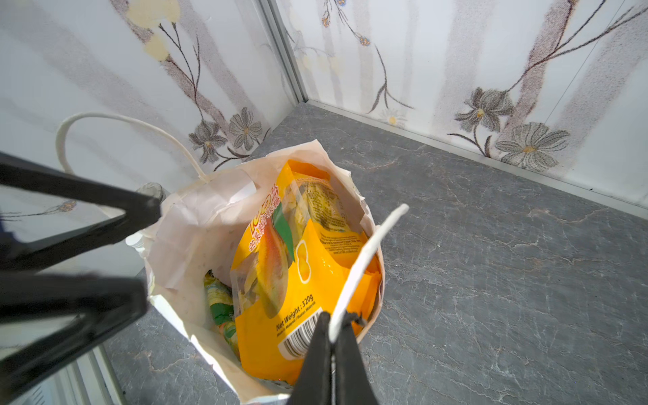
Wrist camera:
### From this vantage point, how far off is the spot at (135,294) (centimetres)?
8

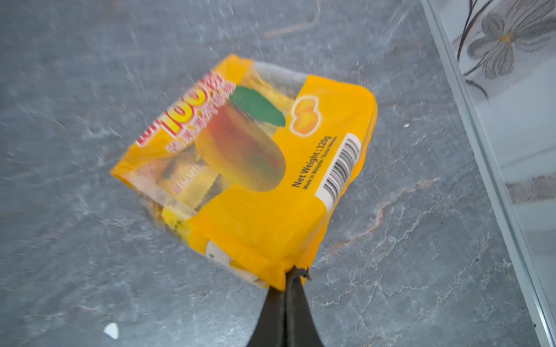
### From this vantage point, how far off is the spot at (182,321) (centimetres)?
17

